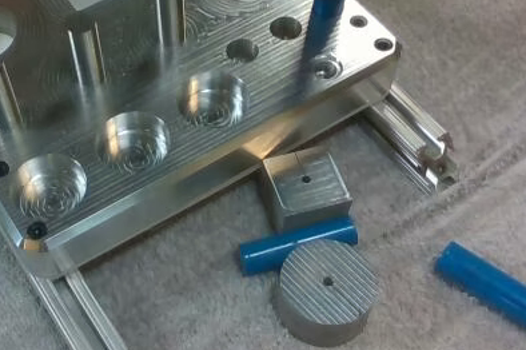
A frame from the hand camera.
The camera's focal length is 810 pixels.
Query: If y increases upward from the bottom of the image, is the y of the grey disc minus the y of the small metal block at (303, 191) negative or positive?
Result: Negative.
Query: A horizontal line sweeps down the photo from the top edge. Which of the grey disc or the small metal block at (303, 191) does it touch first?
Result: The small metal block.
